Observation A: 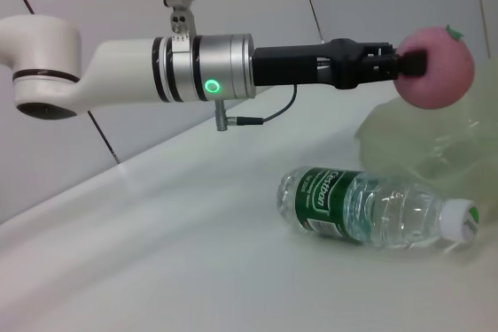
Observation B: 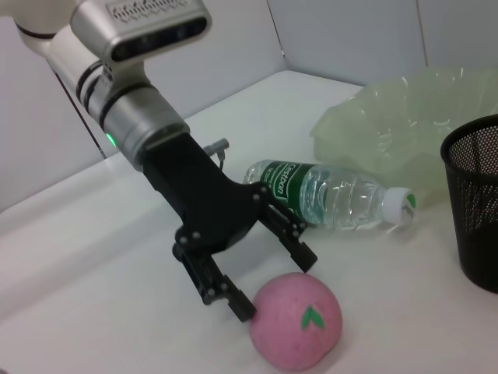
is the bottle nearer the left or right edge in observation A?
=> Right
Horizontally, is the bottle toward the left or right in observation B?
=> Right
